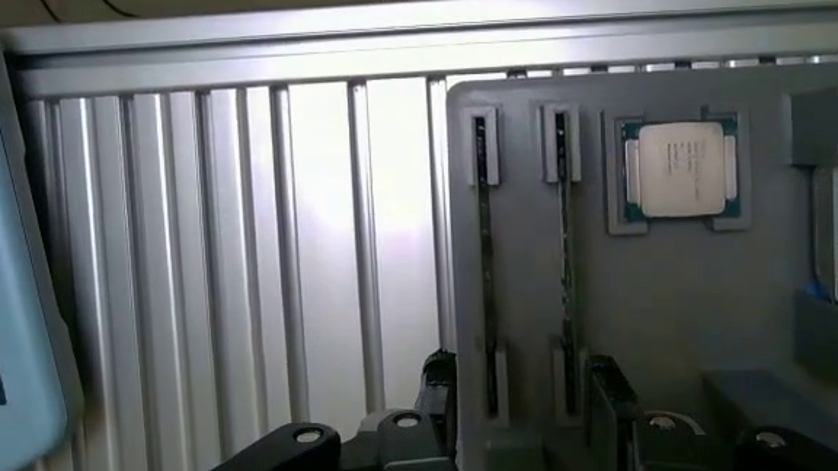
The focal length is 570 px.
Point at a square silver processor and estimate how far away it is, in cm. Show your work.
Location: (680, 164)
Edge pixels: (626, 172), (736, 167)
Apparent size = sqrt((736 - 626)^2 + (172 - 167)^2) = 110 px
True size ≈ 4.9 cm
Distance from the camera = focal length * true size / apparent size = 570 * 4.9 / 110 = 25.4 cm
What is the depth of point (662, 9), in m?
0.273
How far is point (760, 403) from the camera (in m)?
0.234
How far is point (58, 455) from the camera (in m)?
0.296
